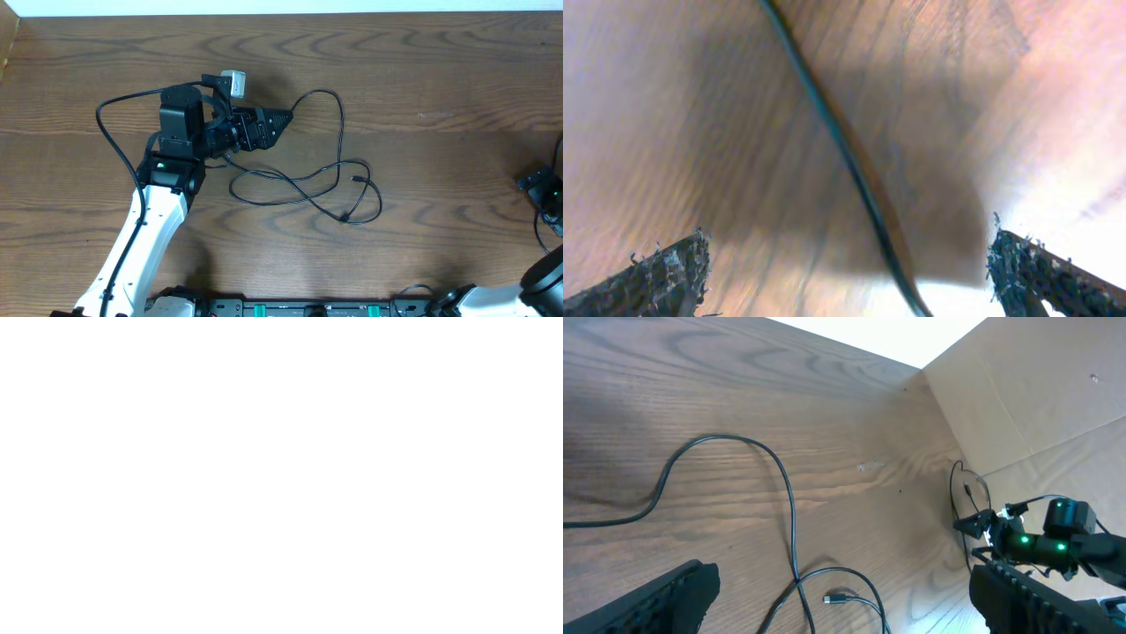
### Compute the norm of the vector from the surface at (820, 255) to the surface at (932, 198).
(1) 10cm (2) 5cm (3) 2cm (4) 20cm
(2) 5cm

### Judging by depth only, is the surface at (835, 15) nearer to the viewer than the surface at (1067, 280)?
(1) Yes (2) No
(2) No

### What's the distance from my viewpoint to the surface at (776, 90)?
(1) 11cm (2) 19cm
(1) 11cm

